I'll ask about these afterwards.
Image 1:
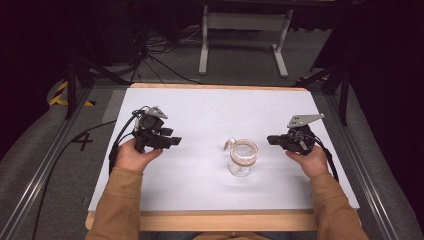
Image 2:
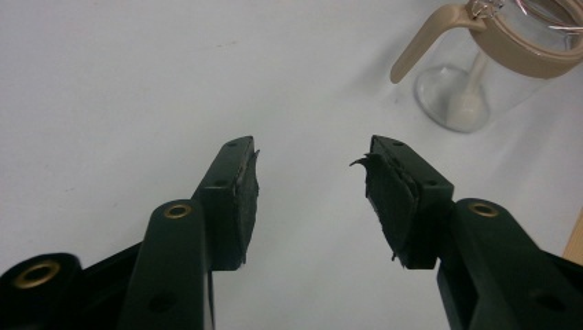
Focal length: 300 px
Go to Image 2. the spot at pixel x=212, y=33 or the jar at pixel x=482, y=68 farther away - The spot at pixel x=212, y=33
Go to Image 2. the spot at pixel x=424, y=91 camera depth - 27 centimetres
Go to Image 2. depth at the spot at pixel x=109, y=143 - 21 centimetres
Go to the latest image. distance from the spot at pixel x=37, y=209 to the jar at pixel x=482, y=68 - 32 centimetres
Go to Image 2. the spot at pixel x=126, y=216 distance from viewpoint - 20 centimetres
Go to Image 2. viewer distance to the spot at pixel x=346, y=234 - 21 centimetres
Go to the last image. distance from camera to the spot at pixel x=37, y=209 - 19 centimetres
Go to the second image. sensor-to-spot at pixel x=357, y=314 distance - 19 centimetres
